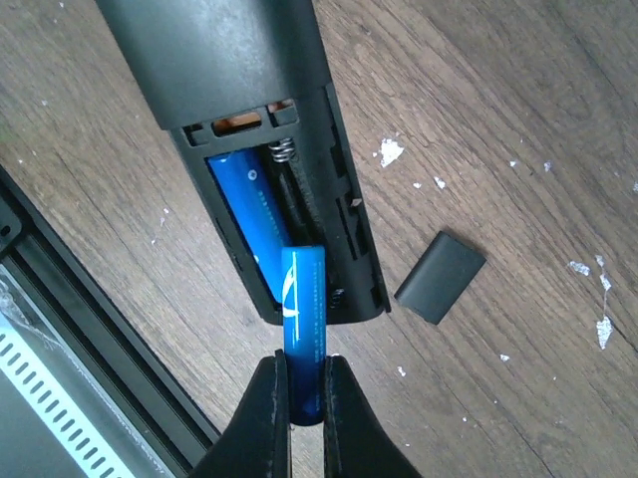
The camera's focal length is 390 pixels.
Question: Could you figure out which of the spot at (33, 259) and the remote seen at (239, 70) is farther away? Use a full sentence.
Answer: Given the spot at (33, 259) and the remote seen at (239, 70), the farther one from the lens is the spot at (33, 259).

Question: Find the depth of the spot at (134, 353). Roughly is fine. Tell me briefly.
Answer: The camera depth at the spot at (134, 353) is 34 cm.

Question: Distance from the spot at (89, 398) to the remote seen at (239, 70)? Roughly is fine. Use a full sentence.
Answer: The vector from the remote seen at (239, 70) to the spot at (89, 398) has a length of 37 cm.

